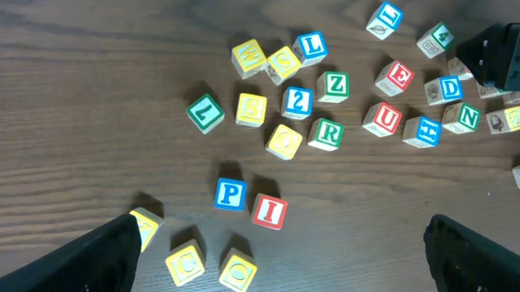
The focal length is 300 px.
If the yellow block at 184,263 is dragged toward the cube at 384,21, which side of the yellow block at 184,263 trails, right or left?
Left.
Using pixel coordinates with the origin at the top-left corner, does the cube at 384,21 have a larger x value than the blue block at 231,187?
Yes.
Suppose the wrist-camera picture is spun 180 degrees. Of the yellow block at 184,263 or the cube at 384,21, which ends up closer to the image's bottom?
The cube.
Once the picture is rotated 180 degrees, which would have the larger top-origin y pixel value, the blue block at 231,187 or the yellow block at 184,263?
The blue block.
